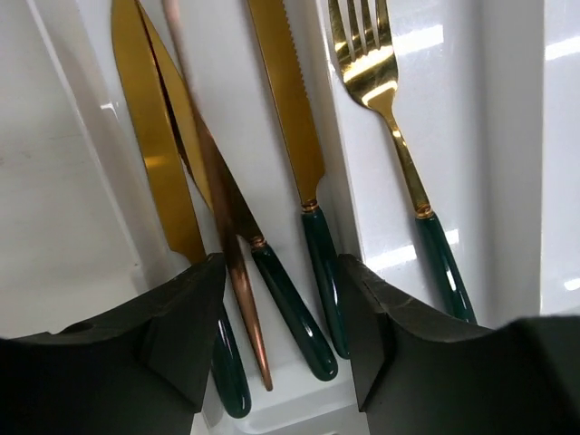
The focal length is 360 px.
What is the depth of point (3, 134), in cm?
13.5
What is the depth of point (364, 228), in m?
0.17
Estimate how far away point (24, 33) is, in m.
0.13
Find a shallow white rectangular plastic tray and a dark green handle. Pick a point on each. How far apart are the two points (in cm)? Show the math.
Shallow white rectangular plastic tray: pixel (488, 95), depth ≈ 15.8 cm
Dark green handle: pixel (309, 337), depth ≈ 17.4 cm
Offset in the image plane ≈ 13.9 cm
Depth offset = 17.4 - 15.8 = 1.6 cm
Total distance = √(offset in the image plane² + depth offset²) = √(13.9² + 1.6²) = 14.0 cm
